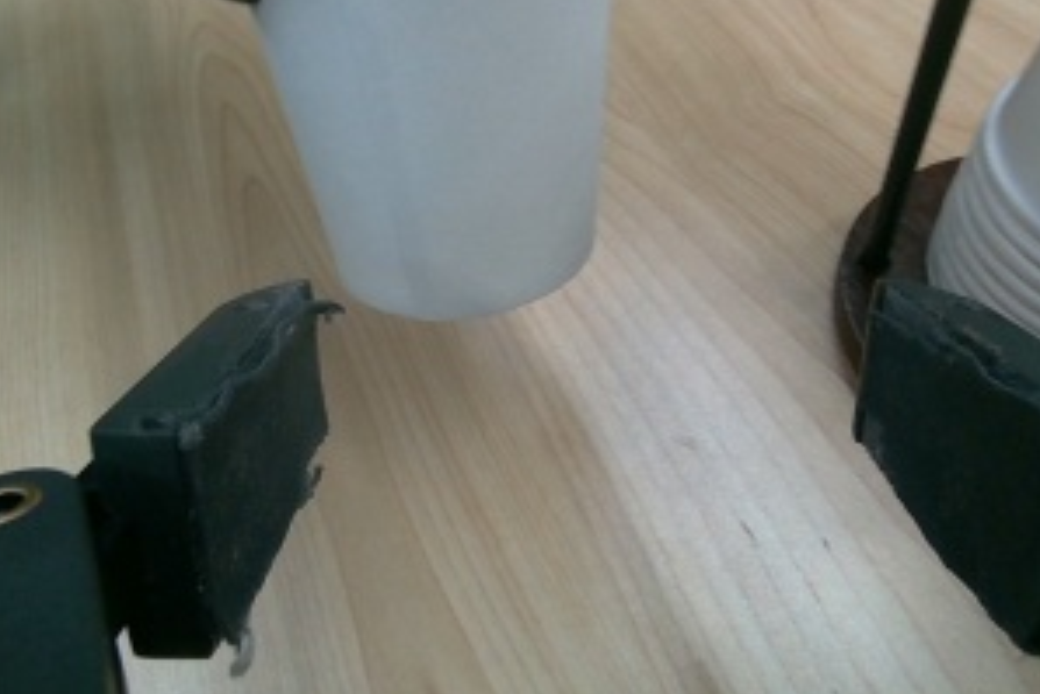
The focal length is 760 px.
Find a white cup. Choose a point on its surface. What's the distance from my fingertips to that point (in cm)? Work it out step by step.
Where the fingertips would meet: pixel (588, 329), depth ≈ 11.2 cm
White cup: pixel (434, 1), depth ≈ 10.5 cm
Forward = object depth - fingertip depth = 10.5 - 11.2 = -0.7 cm
Right of the fingertips ≈ -2.2 cm
Down from the fingertips ≈ -4.6 cm
Distance = √(forward² + right² + down²) = √((-0.7)² + (-2.2)² + (-4.6)²) = 5.1 cm
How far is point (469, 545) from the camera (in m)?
0.184
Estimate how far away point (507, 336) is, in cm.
21.9
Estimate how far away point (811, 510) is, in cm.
17.8
